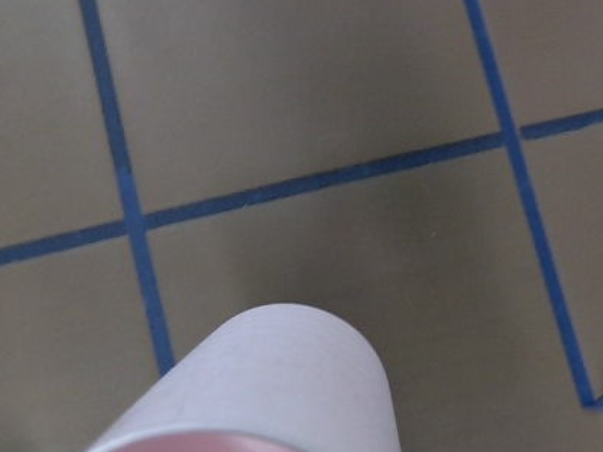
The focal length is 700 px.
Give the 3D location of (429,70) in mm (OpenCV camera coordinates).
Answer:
(83, -100, 455)

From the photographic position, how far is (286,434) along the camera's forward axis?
0.393 feet

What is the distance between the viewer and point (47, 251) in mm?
419

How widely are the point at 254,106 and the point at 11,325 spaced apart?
19.1cm

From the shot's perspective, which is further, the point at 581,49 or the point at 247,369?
the point at 581,49

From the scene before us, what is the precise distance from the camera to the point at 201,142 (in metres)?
0.437

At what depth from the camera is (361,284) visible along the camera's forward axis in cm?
42.3

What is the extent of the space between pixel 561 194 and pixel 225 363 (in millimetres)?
349

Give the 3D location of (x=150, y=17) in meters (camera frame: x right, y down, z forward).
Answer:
(-0.093, -0.128, 0.453)

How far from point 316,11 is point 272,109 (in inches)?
2.84

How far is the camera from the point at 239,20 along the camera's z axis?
45.5 centimetres

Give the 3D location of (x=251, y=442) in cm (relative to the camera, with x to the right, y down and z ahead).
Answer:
(-1.5, 6.5, 20.8)

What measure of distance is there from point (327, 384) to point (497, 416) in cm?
29.6

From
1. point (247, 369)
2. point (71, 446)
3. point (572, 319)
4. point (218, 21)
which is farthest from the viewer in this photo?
point (218, 21)

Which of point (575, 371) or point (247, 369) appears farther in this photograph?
point (575, 371)

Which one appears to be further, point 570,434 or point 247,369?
point 570,434

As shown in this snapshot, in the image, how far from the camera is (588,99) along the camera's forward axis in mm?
457

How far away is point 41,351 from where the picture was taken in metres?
0.406

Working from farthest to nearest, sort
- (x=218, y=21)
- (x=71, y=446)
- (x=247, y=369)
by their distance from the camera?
(x=218, y=21), (x=71, y=446), (x=247, y=369)

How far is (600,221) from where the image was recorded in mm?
440

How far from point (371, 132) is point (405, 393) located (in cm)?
16.4

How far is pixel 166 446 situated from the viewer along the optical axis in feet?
0.603

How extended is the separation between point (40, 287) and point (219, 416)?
321mm
